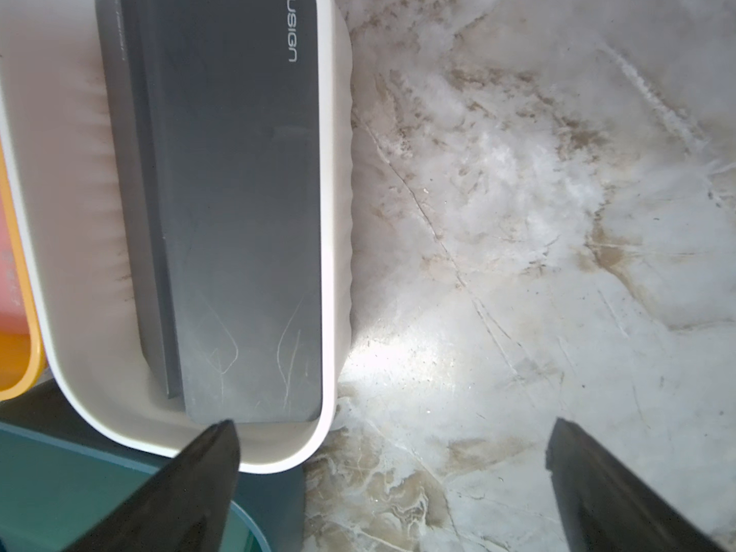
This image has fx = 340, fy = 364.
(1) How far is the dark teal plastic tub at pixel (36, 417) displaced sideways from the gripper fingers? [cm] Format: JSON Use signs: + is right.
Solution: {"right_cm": -22.1}
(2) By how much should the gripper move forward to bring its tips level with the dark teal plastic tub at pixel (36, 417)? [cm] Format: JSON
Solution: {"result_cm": 8.0}
